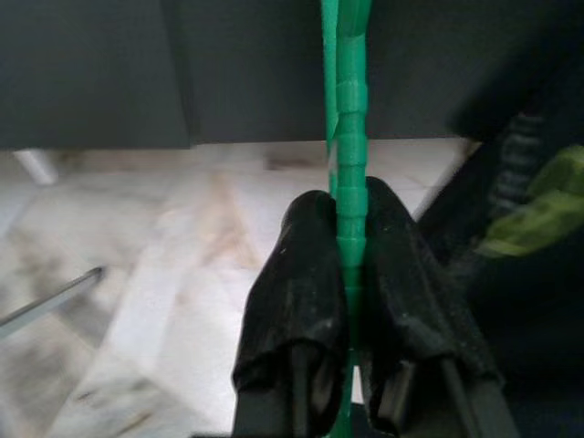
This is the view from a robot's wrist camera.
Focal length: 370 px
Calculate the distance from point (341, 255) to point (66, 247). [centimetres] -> It's about 94.3 cm.
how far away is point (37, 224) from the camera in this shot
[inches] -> 34.1 in or so.
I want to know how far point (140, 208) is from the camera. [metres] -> 0.910 m or so.
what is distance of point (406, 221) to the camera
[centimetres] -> Close to 6.9 cm.
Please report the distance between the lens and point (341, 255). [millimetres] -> Maybe 69 mm.
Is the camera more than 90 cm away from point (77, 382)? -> no
